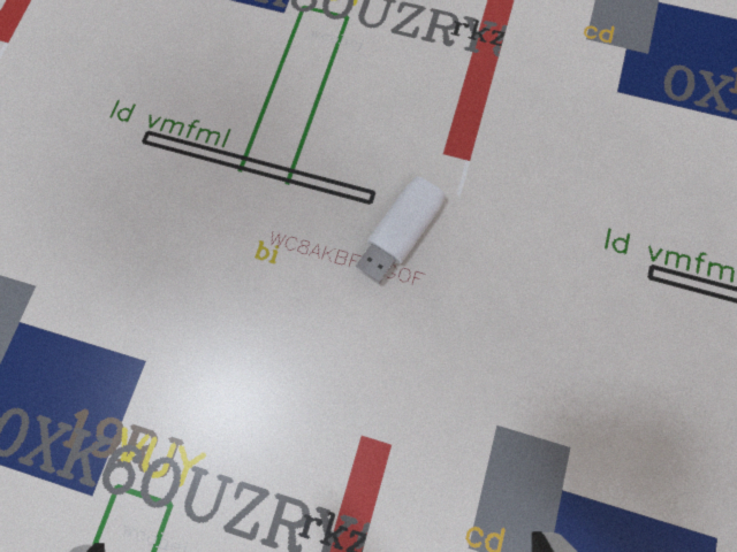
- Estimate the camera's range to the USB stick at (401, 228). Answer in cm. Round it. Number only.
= 22
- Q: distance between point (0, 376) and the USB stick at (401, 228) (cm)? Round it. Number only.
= 17
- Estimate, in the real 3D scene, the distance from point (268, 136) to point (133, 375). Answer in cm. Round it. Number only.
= 12
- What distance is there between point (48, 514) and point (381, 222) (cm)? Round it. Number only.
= 17
